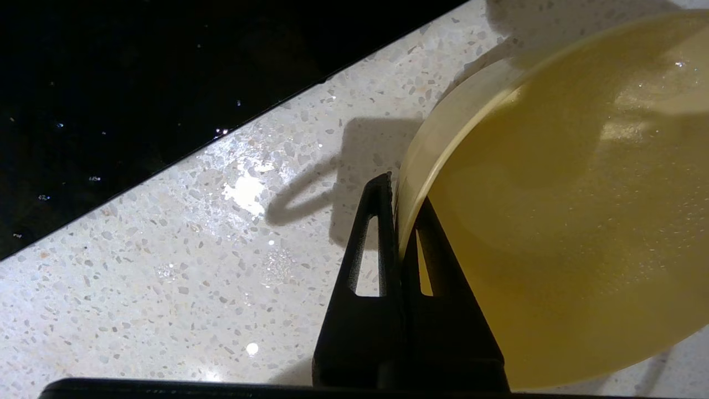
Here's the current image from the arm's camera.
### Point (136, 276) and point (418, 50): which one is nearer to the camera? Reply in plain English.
That's point (418, 50).

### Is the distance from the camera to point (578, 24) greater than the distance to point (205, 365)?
Nope

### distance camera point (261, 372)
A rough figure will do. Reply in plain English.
7 in.

